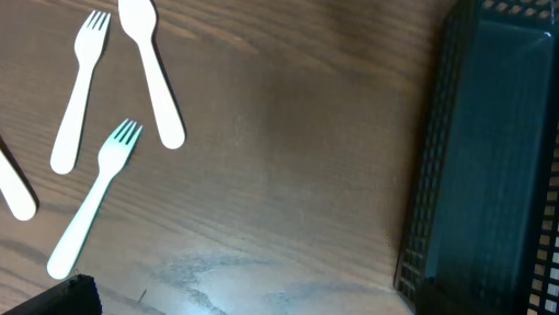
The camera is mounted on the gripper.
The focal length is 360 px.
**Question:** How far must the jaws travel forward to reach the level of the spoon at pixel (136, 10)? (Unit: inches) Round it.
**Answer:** 12 in more.

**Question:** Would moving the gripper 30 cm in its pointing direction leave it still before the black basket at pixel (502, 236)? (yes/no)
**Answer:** no

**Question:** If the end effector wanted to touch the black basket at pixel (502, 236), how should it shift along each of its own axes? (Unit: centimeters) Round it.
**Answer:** It's 22 cm to the right, 12 cm down and 18 cm forward in the gripper's frame.

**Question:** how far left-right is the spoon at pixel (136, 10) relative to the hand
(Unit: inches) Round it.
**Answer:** Something like 4 in to the left.

